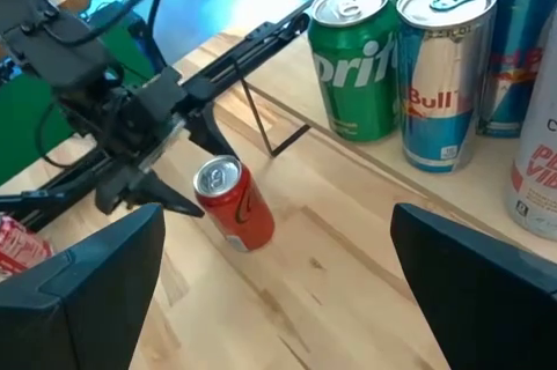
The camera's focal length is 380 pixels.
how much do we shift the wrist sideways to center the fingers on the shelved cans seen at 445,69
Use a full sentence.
The lateral move that lines the hand up with the shelved cans seen at 445,69 is 10.2 cm to the right.
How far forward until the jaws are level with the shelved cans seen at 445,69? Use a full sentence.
Depth-wise, along the approach, the shelved cans seen at 445,69 lies in front of the fingers by 12.9 cm.
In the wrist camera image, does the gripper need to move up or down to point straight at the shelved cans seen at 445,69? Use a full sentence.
Pointing the TCP at the shelved cans seen at 445,69 means moving it in the image up.
